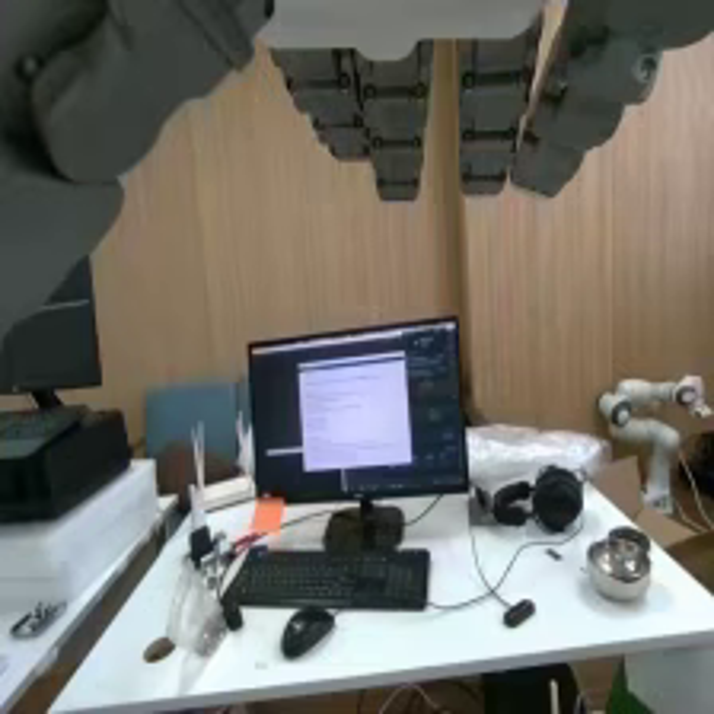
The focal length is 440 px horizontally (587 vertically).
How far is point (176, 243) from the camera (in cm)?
281.5
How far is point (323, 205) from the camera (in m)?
2.749
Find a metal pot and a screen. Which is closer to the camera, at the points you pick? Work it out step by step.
Metal pot: at (619, 568), depth ≈ 83.0 cm
Screen: at (355, 412), depth ≈ 110.5 cm
Depths: 83.0 < 110.5
Closer: metal pot
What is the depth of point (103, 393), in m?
2.894
